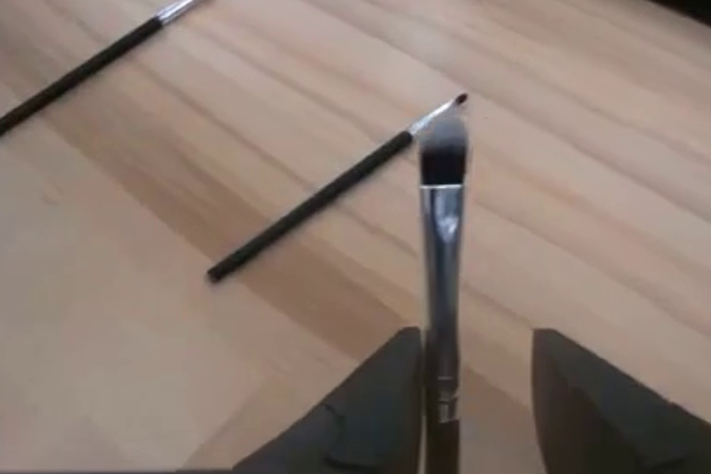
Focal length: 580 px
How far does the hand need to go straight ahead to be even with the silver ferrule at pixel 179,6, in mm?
242 millimeters
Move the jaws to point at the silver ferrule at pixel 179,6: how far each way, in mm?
left by 144 millimeters / up by 73 millimeters
